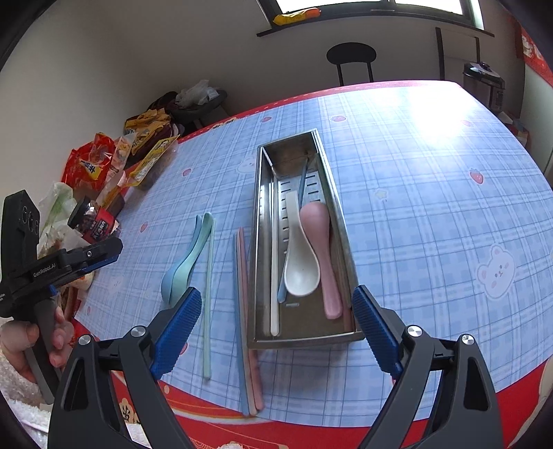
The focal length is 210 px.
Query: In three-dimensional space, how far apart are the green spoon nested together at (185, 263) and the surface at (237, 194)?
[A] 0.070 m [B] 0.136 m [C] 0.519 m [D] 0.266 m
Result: B
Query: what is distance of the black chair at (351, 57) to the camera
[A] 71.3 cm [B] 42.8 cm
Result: A
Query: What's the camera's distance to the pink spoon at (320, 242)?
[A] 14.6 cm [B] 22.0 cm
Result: B
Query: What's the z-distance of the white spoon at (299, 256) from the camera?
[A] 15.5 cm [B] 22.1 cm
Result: B
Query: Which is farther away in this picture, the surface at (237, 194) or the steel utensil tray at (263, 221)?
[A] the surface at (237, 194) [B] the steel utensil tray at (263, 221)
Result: A
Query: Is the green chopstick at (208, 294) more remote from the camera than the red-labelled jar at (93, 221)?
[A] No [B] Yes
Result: A
